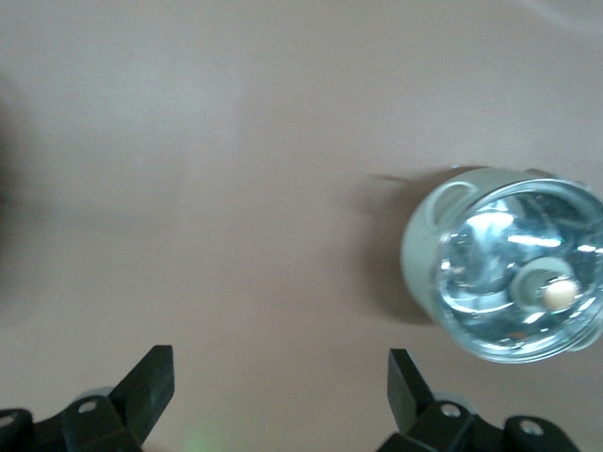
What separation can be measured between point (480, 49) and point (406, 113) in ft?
0.438

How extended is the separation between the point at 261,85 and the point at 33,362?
58.0cm

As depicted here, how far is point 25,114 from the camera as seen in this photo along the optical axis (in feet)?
1.673

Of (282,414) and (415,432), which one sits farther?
(282,414)

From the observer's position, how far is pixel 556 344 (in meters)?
0.463

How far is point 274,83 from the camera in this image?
20.18 inches

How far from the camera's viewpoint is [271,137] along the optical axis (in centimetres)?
52.9

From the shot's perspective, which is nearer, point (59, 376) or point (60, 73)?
point (60, 73)

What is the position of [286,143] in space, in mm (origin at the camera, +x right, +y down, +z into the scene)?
(-26, -126, 532)

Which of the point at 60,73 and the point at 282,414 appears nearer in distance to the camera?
the point at 60,73

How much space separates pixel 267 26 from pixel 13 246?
49.9 cm

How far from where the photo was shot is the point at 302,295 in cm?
58.7

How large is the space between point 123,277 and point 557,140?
697mm

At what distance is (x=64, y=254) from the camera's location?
559 millimetres

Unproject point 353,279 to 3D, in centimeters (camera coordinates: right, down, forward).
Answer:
(7.9, 7.8, 58.3)

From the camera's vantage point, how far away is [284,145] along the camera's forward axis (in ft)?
1.747

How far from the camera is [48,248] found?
1.823ft

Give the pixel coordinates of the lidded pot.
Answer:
(509, 265)
